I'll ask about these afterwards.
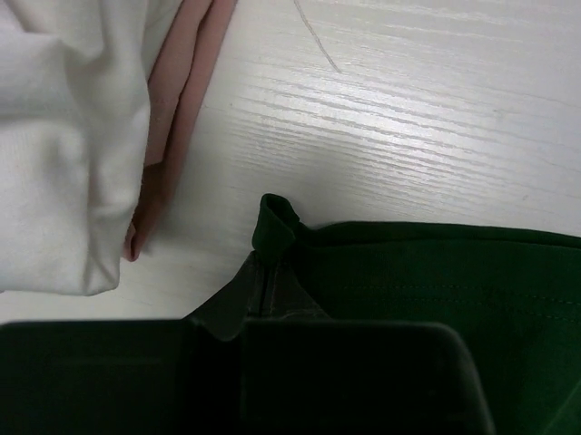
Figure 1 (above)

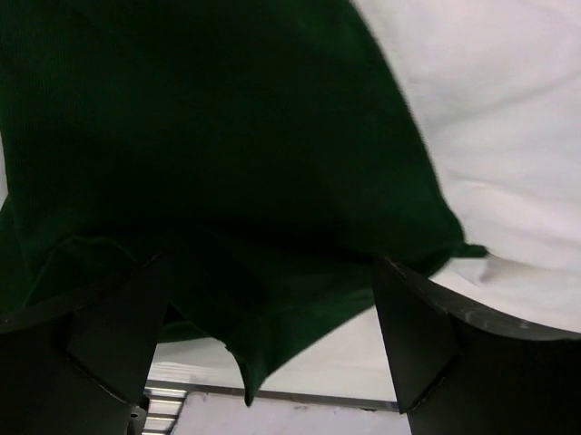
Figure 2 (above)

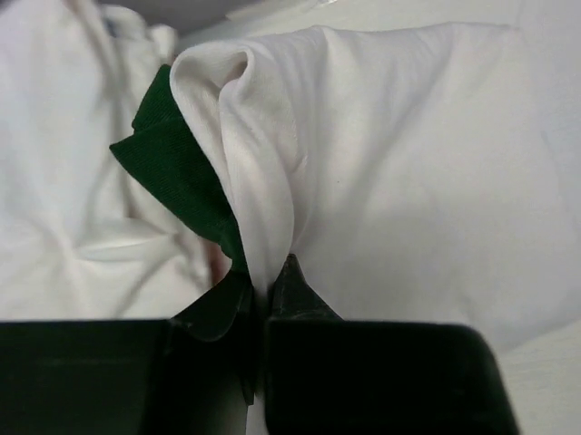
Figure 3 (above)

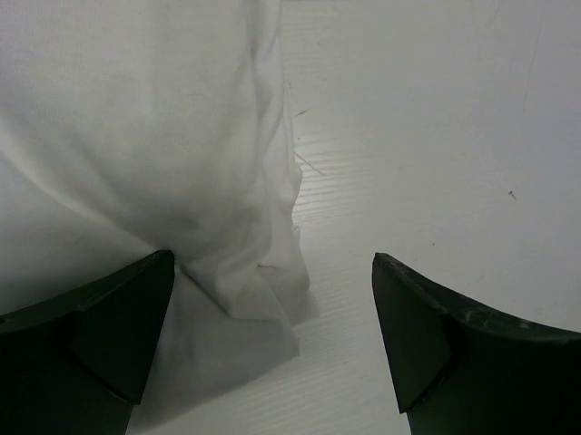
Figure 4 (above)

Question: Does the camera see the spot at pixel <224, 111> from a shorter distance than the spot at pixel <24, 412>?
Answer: No.

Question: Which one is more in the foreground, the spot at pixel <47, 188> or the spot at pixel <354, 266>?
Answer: The spot at pixel <47, 188>.

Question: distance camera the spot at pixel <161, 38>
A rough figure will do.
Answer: Around 14cm.

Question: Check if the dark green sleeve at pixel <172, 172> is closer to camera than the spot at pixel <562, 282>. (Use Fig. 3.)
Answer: Yes.

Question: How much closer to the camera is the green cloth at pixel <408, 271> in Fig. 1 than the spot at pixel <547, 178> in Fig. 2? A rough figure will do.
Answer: 3cm.

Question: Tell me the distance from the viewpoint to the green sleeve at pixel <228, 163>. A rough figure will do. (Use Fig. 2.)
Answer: Around 15cm.

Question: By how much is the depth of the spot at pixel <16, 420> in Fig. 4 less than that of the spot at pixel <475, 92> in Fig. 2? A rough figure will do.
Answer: 8cm.

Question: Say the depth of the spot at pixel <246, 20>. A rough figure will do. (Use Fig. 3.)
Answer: Around 31cm.

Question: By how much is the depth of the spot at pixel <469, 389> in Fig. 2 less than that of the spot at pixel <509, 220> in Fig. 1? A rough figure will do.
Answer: 7cm.

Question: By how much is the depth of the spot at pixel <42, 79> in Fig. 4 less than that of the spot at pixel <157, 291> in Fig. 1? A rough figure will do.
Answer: 4cm.

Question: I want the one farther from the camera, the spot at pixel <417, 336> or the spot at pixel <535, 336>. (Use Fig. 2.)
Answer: The spot at pixel <417, 336>.

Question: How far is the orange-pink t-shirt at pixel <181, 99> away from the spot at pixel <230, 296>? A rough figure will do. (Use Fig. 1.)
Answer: Around 9cm.

